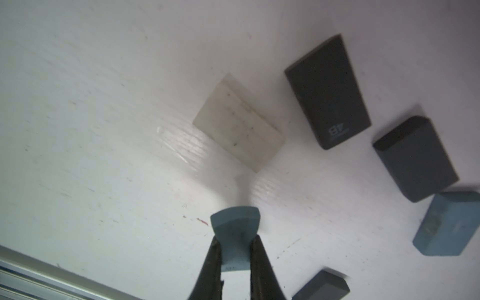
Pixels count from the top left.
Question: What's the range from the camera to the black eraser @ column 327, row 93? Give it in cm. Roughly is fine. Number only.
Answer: 8

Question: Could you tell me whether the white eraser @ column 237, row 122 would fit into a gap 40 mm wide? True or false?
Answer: True

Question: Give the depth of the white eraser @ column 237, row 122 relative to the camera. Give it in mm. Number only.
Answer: 85

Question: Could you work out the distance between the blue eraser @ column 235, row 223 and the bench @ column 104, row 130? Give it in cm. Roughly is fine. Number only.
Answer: 9

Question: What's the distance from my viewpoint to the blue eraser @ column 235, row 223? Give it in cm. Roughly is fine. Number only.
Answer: 9

